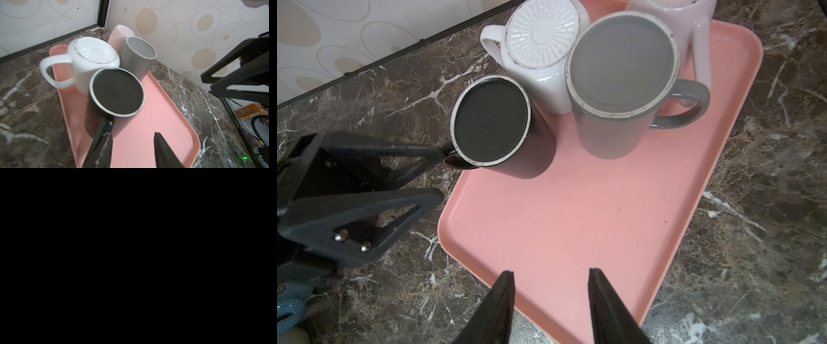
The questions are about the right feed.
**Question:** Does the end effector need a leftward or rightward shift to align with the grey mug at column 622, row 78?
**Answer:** Right.

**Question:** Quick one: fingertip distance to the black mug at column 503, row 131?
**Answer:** About 11.6 cm.

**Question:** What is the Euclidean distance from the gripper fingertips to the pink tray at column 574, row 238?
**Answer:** About 14.3 cm.

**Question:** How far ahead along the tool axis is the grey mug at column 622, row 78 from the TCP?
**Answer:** About 8.0 cm.

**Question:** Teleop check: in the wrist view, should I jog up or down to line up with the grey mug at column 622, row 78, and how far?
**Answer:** Up 8.1 cm.

